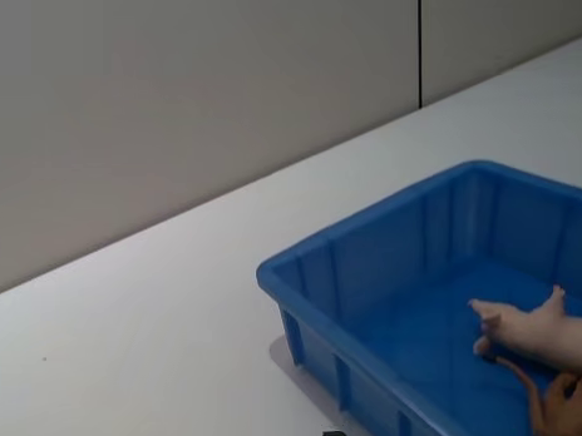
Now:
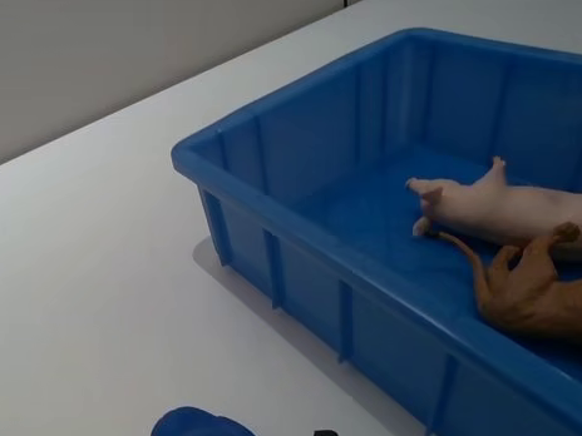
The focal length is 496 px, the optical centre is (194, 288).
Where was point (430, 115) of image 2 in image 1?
[495, 236]
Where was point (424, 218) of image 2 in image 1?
[485, 338]
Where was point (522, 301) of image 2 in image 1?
[573, 434]
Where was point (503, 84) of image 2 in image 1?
[563, 220]
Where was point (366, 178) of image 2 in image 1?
[432, 290]
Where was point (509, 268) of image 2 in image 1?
[565, 396]
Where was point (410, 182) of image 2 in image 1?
[472, 302]
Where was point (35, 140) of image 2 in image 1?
[131, 227]
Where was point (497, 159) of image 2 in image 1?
[557, 288]
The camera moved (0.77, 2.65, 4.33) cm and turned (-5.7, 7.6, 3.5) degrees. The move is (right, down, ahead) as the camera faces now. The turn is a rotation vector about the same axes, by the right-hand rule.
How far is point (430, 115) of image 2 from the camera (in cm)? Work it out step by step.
In image 1: (495, 236)
Lens distortion: small
Without the rotation = (495, 236) rotated by (5.7, -7.6, -3.5) degrees = (410, 175)
Shift in y = 175 - 115 = 60 px
Pixels from centre = 175 - 288 = -113 px
Depth = (focal length × move down - pixels from centre × move ahead) / shift = (496 × 2.65 - (-113) × 4.33) / 60 = (1314.4 - (-489.29)) / 60 = 1803.69 / 60 = 30.1 cm
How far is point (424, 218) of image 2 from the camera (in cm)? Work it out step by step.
In image 1: (485, 338)
Lens distortion: small
Without the rotation = (485, 338) rotated by (5.7, -7.6, -3.5) degrees = (403, 272)
Shift in y = 272 - 218 = 54 px
Pixels from centre = 272 - 288 = -16 px
Depth = (focal length × move down - pixels from centre × move ahead) / shift = (496 × 2.65 - (-16) × 4.33) / 54 = (1314.4 - (-69.28)) / 54 = 1383.68 / 54 = 25.6 cm
